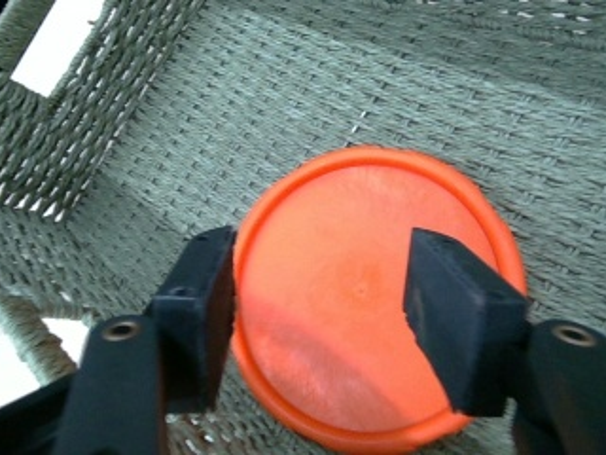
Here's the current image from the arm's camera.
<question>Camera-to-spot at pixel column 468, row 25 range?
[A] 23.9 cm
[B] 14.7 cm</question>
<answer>[A]</answer>
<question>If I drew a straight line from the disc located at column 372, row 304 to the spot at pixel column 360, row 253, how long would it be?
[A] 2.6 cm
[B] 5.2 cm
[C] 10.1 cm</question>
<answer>[A]</answer>
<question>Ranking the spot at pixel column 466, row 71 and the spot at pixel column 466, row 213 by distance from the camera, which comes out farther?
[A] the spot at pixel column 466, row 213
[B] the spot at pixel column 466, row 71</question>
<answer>[B]</answer>
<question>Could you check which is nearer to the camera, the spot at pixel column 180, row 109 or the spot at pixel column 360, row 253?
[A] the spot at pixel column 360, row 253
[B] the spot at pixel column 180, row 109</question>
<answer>[A]</answer>
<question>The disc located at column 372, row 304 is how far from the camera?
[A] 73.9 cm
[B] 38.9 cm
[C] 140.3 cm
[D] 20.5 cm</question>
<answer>[D]</answer>
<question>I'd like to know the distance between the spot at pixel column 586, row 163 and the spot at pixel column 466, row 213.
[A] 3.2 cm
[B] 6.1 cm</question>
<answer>[B]</answer>
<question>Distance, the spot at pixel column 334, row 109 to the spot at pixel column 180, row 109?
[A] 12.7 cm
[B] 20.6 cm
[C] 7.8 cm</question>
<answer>[A]</answer>
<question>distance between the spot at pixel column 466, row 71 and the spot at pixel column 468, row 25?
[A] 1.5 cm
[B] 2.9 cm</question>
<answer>[B]</answer>
